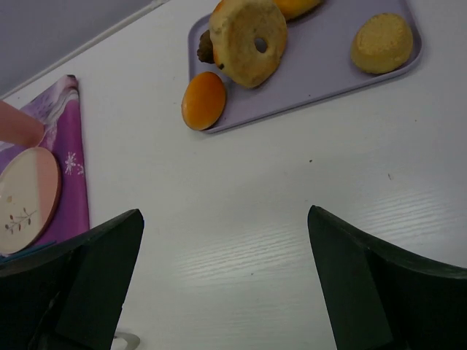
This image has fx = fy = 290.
Q: With x increasing rightward, is the step dx from the yellow bun located at (382, 42) to the image centre positive?
A: no
Q: If we keep only the pixel columns to the right of the bagel's center, is the yellow bun located at (382, 42)'s center kept?
A: yes
Q: If the hand sits mid-frame, which side of it, left or right, has more room to spare because of the tray located at (314, 64)?
A: left
Q: After applying np.flipud to the image, which would appear higher, the bagel or the orange bun located at (203, 99)?
A: the orange bun
